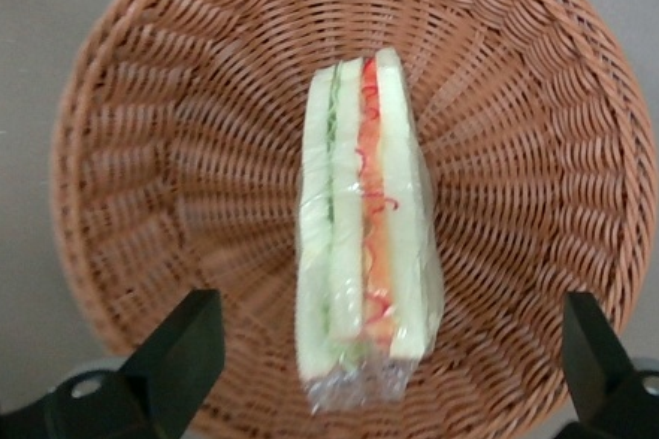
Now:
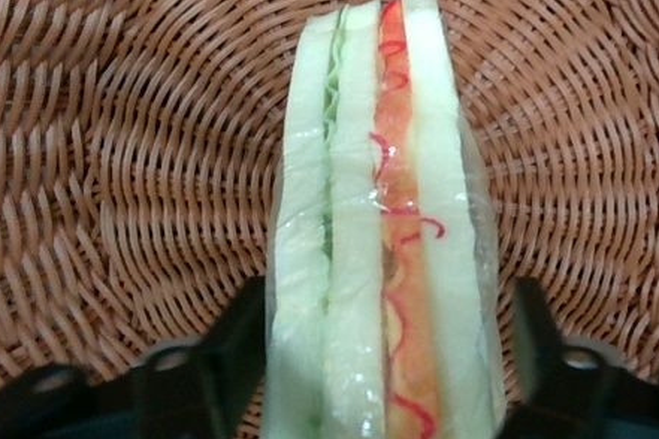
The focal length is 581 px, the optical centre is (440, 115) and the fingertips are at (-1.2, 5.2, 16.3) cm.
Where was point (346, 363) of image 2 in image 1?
[341, 277]
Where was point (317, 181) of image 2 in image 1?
[324, 178]
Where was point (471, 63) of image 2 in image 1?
[425, 96]
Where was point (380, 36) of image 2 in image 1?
[362, 83]
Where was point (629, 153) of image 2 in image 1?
[537, 154]
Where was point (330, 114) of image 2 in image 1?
[331, 136]
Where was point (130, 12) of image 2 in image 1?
[195, 66]
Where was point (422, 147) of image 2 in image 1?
[386, 156]
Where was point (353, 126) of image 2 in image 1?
[344, 144]
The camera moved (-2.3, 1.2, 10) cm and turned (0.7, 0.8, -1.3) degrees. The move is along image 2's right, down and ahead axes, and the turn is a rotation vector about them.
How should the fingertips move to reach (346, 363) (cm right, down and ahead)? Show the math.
Same point in image 1: (341, 277)
Lens distortion: small
Without the rotation = (341, 277) rotated by (-0.7, -0.8, 1.3) degrees = (329, 283)
Shift in y = 283 - 363 = -80 px
Pixels from centre = 283 - 115 = 168 px
Depth = (focal length * move down - pixels from centre * move ahead) / shift = (581 * 1.2 - 168 * 10) / (-80) = (697.2 - 1680) / (-80) = -982.8 / (-80) = 12.3 cm
Right of the camera = (x - centre x) * depth / focal length = (346 - 440) * 12.3 / 581 = -2.0 cm
Down from the camera = (y - centre y) * depth / focal length = (363 - 115) * 12.3 / 581 = 5.3 cm
From the fingertips = (right, down, depth) - fingertips = (-2.0, 5.3, 12.3) - (-1.2, 5.2, 16.3) = (-0.8, 0.1, -4.0) cm
Between the fingers? maybe
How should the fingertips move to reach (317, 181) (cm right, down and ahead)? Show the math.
Same point in image 1: (324, 178)
Lens distortion: small
Without the rotation = (324, 178) rotated by (-0.7, -0.8, 1.3) degrees = (314, 183)
Shift in x = 314 - 317 = -3 px, too small to triangulate
Estimated depth ~ 15.1 cm
Right of the camera = (x - centre x) * depth / focal length = (317 - 440) * 15.1 / 581 = -3.2 cm
Down from the camera = (y - centre y) * depth / focal length = (181 - 115) * 15.1 / 581 = 1.7 cm
From the fingertips = (right, down, depth) - fingertips = (-3.2, 1.7, 15.1) - (-1.2, 5.2, 16.3) = (-2.0, -3.5, -1.2) cm
Between the fingers? no
